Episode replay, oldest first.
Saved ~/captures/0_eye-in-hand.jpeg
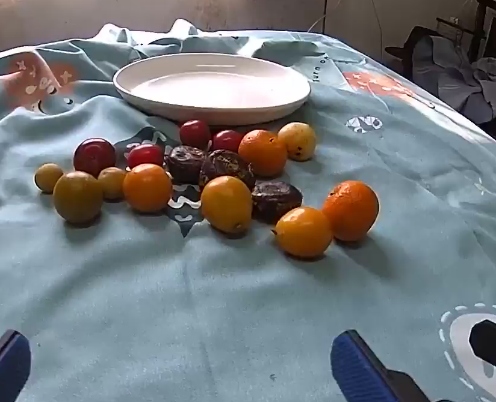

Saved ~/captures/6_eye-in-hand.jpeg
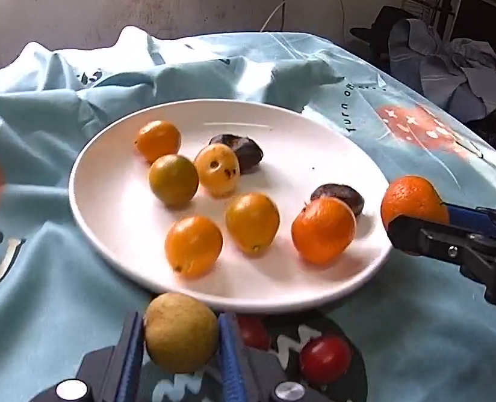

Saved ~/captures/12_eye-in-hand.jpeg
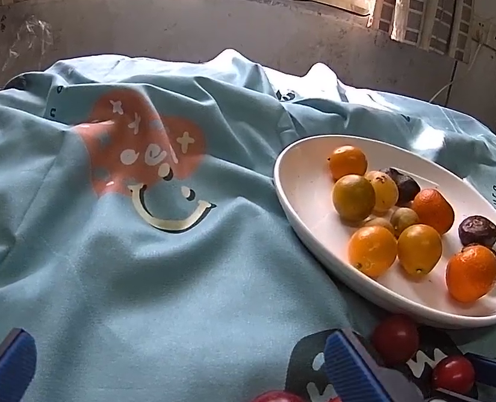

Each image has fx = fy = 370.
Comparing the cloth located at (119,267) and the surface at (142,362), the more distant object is the cloth located at (119,267).
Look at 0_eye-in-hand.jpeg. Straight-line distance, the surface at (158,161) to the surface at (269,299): 0.161 m.
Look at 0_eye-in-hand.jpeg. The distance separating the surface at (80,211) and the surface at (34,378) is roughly 0.131 m.
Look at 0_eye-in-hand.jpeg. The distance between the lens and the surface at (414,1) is 1.352 m.
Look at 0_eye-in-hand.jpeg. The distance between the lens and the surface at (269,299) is 0.222 m.
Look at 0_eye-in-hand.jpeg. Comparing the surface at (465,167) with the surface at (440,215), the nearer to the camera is the surface at (440,215).
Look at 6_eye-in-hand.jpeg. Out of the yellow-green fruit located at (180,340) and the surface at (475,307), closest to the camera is the yellow-green fruit located at (180,340).
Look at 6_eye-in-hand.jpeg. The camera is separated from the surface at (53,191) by 0.260 m.
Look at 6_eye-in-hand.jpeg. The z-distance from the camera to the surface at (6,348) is 0.170 m.
